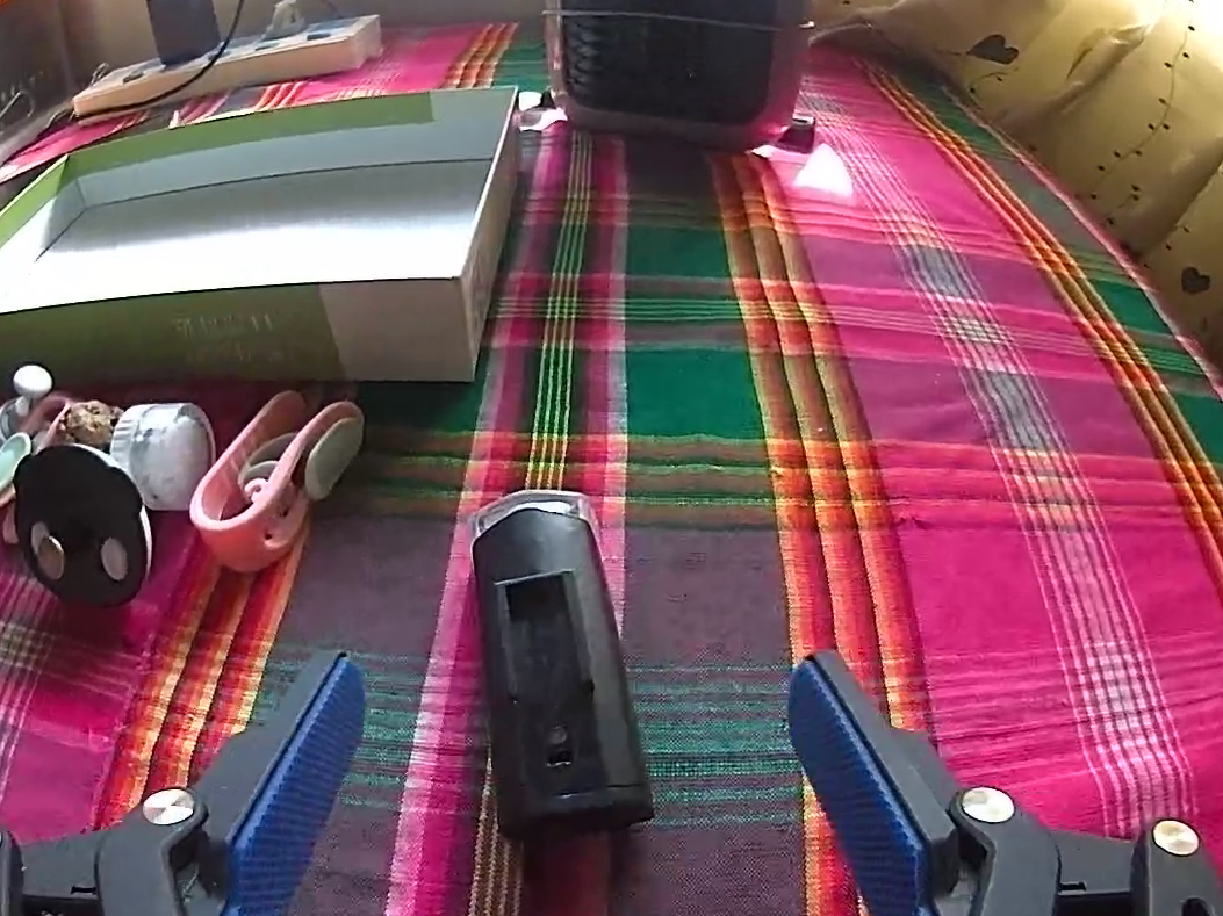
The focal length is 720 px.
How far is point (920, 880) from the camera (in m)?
0.062
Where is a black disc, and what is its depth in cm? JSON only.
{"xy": [85, 538], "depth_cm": 14.2}
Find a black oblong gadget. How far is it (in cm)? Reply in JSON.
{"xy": [559, 663], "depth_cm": 12.0}
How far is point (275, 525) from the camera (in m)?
0.158
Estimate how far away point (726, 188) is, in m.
0.276
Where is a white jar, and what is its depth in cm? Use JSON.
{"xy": [170, 448], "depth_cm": 15.3}
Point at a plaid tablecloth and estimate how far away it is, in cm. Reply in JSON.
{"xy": [983, 419], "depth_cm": 18.7}
